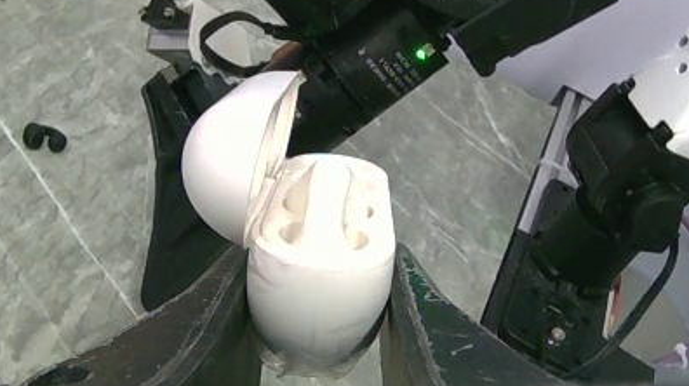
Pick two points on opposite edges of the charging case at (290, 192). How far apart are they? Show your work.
True span ≈ 5.0 cm
Endpoints: (241, 84), (363, 351)
Apparent span = √((363 − 241)² + (351 − 84)²) = 294 px
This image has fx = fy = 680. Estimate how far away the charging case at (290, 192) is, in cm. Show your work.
Distance from the camera = focal length × true span ÷ apparent span = 680 × 5.0 ÷ 294 = 11.6 cm
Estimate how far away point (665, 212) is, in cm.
42.3
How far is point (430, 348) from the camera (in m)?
0.087
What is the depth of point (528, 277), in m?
0.496
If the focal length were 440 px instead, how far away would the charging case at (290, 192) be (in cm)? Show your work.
Distance from the camera = focal length × true span ÷ apparent span = 440 × 5.0 ÷ 294 = 7.5 cm
